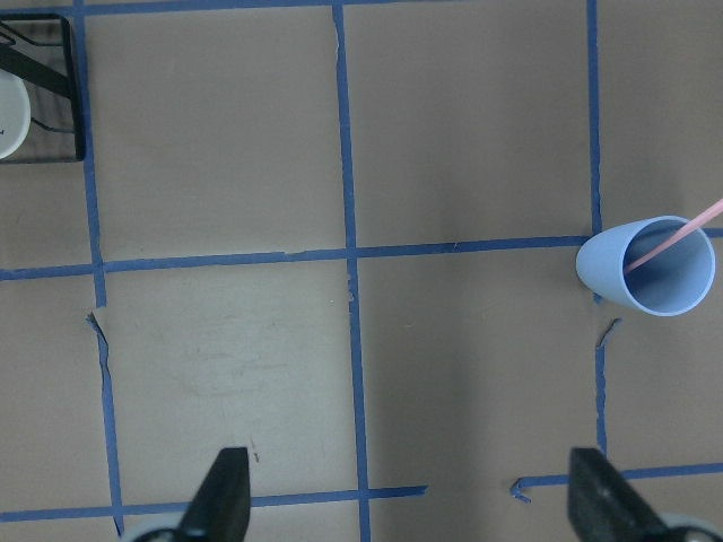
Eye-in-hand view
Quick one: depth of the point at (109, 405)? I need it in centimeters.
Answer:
About 50.5 centimeters
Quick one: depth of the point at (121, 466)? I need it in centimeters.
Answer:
About 50.9 centimeters
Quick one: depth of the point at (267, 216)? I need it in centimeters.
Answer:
About 50.0 centimeters
